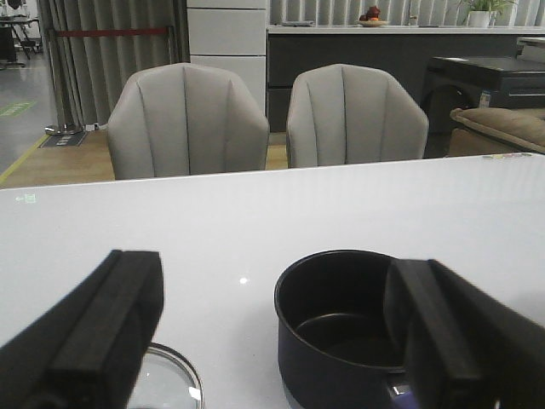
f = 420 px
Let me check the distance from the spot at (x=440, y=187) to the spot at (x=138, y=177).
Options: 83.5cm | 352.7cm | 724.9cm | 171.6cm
83.5cm
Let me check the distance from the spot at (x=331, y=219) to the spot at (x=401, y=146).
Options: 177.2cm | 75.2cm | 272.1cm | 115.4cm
75.2cm
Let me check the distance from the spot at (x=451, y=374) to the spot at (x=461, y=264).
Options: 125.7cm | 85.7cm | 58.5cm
58.5cm
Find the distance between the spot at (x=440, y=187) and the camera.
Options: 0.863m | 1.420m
0.863m
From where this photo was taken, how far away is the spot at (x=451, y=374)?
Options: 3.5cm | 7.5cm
7.5cm
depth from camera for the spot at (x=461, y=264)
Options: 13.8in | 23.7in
23.7in
